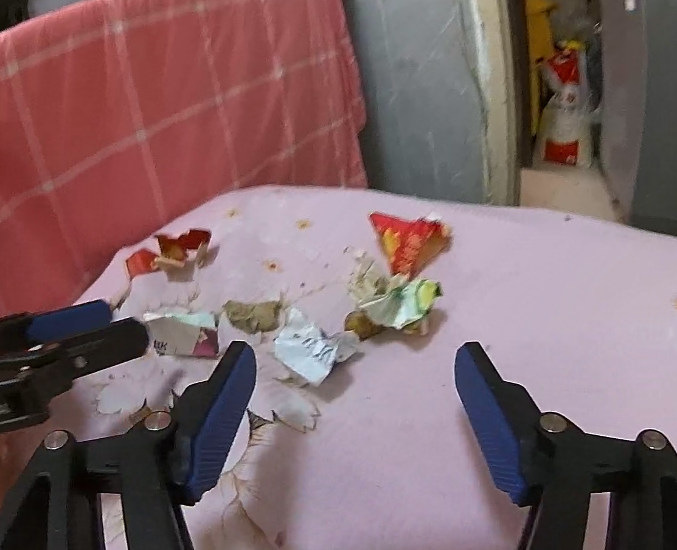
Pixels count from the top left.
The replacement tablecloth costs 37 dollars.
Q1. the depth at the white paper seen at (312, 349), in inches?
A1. 6.1

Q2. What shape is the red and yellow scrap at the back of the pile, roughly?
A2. Roughly triangular

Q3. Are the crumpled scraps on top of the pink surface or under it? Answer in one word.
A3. On

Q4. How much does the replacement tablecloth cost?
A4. 37 dollars

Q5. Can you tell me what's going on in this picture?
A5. Black and blue gripper fingers are held over a pink floral surface scattered with crumpled wrappers and scraps, with a red checked cloth behind.

